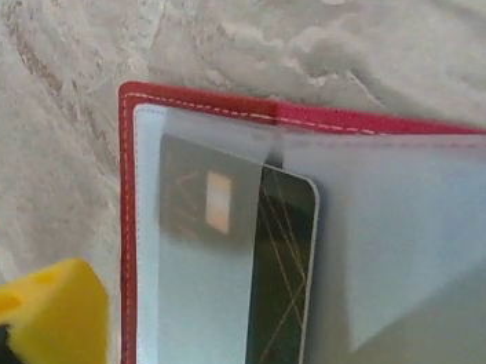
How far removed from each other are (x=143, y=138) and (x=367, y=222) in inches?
2.91

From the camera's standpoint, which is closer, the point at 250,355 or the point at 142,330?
the point at 250,355

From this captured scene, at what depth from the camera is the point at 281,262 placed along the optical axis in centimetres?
10.5

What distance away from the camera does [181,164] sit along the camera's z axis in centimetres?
13.0

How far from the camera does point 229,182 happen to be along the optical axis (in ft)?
0.380

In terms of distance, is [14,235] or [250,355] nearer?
[250,355]

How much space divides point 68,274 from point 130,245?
3.6cm

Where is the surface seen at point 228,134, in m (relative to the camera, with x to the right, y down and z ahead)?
(-0.003, -0.010, 0.116)

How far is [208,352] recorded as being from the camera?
12.8cm

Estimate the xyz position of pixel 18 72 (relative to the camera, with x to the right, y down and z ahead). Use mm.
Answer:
(-95, -47, 223)

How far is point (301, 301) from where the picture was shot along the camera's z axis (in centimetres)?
10.2

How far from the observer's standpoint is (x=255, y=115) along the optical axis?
11.4cm

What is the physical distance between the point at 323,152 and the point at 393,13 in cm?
2.4

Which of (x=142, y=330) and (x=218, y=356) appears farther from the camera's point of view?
(x=142, y=330)

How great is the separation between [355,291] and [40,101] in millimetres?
160

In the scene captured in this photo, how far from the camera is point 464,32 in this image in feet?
0.267

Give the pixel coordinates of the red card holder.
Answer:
[128,301]

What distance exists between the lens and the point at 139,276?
15.3 centimetres
